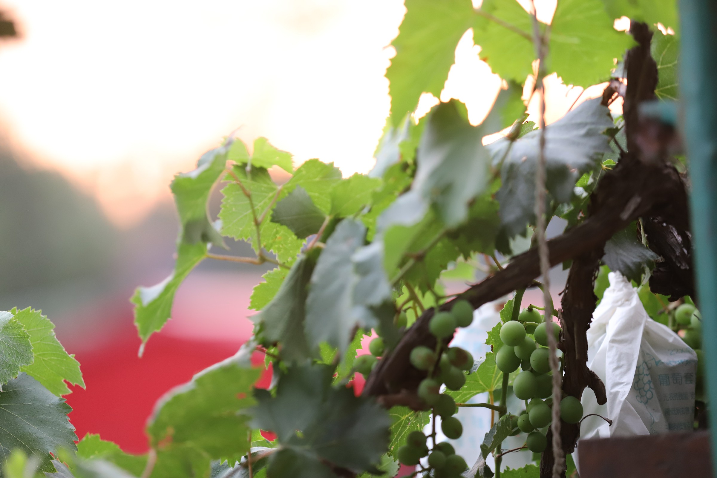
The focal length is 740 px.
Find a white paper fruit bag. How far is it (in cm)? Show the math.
Pixel: (637, 370)
Endpoints: (615, 272), (651, 433)
Apparent size = sqrt((651 - 615)**2 + (433 - 272)**2) = 165 px
Physical size ~ 18.2 cm
Distance from the camera = focal length * physical size / apparent size = 740 * 18.2 / 165 = 81.6 cm
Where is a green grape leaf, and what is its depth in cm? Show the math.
Pixel: (560, 157)
Endpoints: (500, 210), (606, 108)
Apparent size = sqrt((606 - 500)**2 + (210 - 108)**2) = 147 px
Physical size ~ 12.3 cm
Distance from the camera = focal length * physical size / apparent size = 740 * 12.3 / 147 = 61.9 cm
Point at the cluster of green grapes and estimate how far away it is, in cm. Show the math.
Pixel: (533, 376)
Endpoints: (520, 313), (544, 448)
Apparent size = sqrt((544 - 520)**2 + (448 - 313)**2) = 137 px
Physical size ~ 13.6 cm
Distance from the camera = focal length * physical size / apparent size = 740 * 13.6 / 137 = 73.5 cm
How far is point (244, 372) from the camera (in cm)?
55.3
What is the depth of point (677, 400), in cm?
80.0
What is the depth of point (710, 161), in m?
0.477
